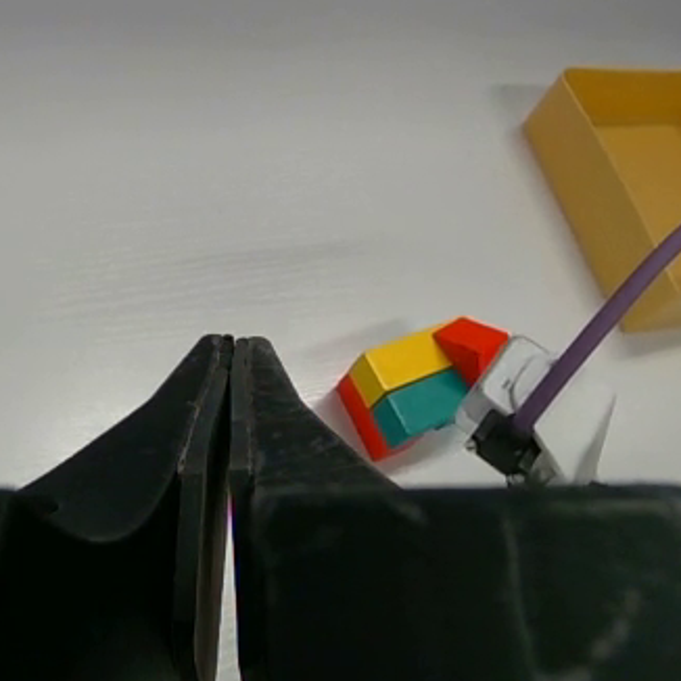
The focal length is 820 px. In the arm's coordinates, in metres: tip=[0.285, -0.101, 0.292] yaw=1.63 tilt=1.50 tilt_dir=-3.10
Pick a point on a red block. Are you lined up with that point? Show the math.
Red block: pixel (473, 343)
Going straight down, the gripper lands at: (83, 637)
Gap right in the image: about 0.188 m
Gap up in the image: about 0.147 m
Image right, in the arm's axes = (cos(yaw), sin(yaw)) = (cos(1.63), sin(1.63)) = (-0.059, 0.998)
Image up, in the arm's axes = (-sin(yaw), cos(yaw)) = (-0.998, -0.059)
Move = gap right * image right + gap up * image up = 0.188 * (-0.059, 0.998) + 0.147 * (-0.998, -0.059) = (-0.158, 0.179) m
Goal = tip + move = (0.285, -0.101) + (-0.158, 0.179) = (0.127, 0.078) m
Distance to move = sqrt((-0.158)^2 + 0.179^2) = 0.239 m
Lined up (within 0.02 m)? 0.239 >= 0.02, so no
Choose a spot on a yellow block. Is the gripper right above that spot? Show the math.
Yellow block: pixel (393, 364)
Going straight down, the gripper lands at: (83, 637)
Gap right in the image: about 0.147 m
Gap up in the image: about 0.138 m
Image right, in the arm's axes = (cos(yaw), sin(yaw)) = (cos(1.63), sin(1.63)) = (-0.059, 0.998)
Image up, in the arm's axes = (-sin(yaw), cos(yaw)) = (-0.998, -0.059)
Move = gap right * image right + gap up * image up = 0.147 * (-0.059, 0.998) + 0.138 * (-0.998, -0.059) = (-0.146, 0.139) m
Goal = tip + move = (0.285, -0.101) + (-0.146, 0.139) = (0.139, 0.038) m
Distance to move = sqrt((-0.146)^2 + 0.139^2) = 0.202 m
Lined up (within 0.02 m)? 0.202 >= 0.02, so no
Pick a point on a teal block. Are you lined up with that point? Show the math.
Teal block: pixel (420, 406)
Going straight down, the gripper lands at: (83, 637)
Gap right in the image: about 0.162 m
Gap up in the image: about 0.115 m
Image right, in the arm's axes = (cos(yaw), sin(yaw)) = (cos(1.63), sin(1.63)) = (-0.059, 0.998)
Image up, in the arm's axes = (-sin(yaw), cos(yaw)) = (-0.998, -0.059)
Move = gap right * image right + gap up * image up = 0.162 * (-0.059, 0.998) + 0.115 * (-0.998, -0.059) = (-0.124, 0.155) m
Goal = tip + move = (0.285, -0.101) + (-0.124, 0.155) = (0.161, 0.054) m
Distance to move = sqrt((-0.124)^2 + 0.155^2) = 0.198 m
Lined up (within 0.02 m)? 0.198 >= 0.02, so no
